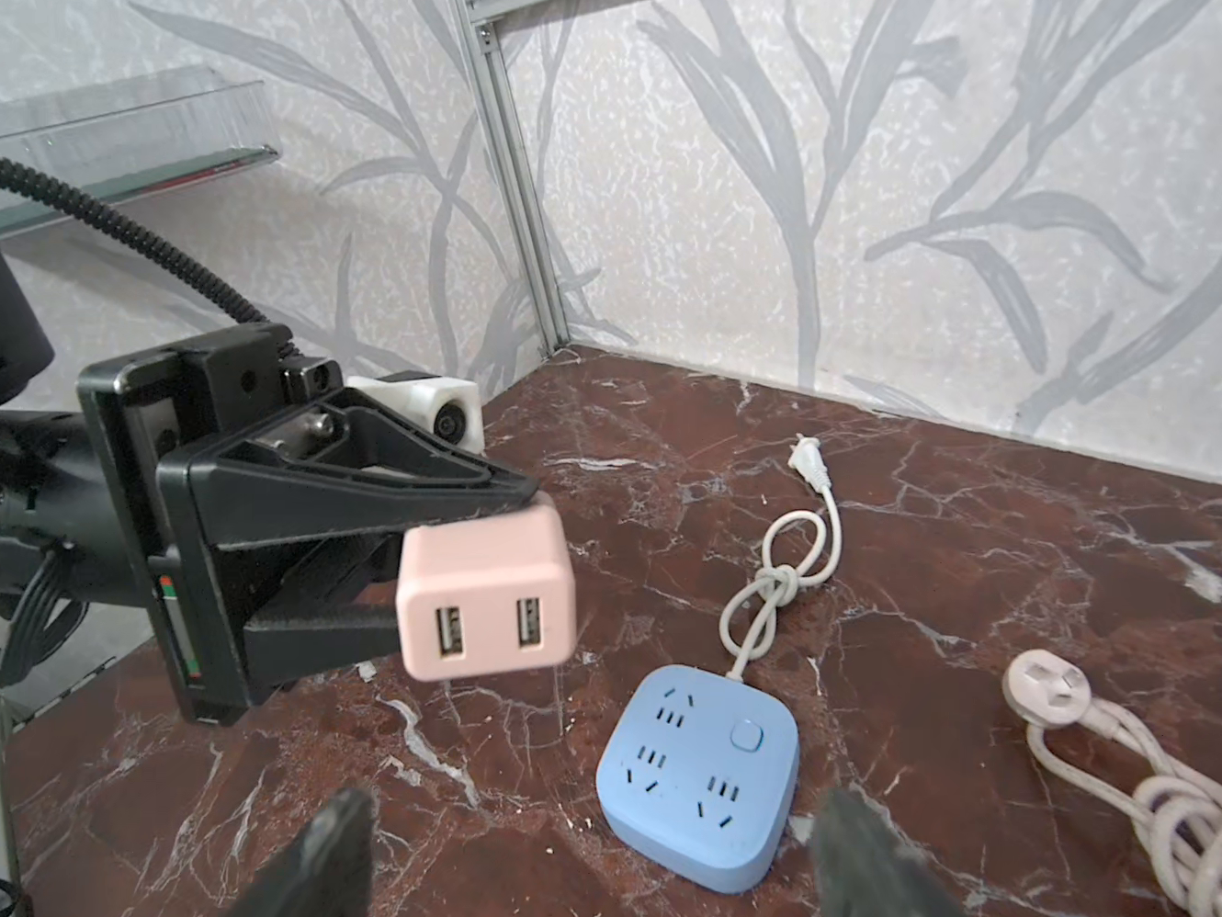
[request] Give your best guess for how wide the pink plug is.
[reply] Approximately 3.9 centimeters.
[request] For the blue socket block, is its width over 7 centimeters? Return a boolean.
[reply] True
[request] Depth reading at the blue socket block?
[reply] Roughly 33.4 centimeters.
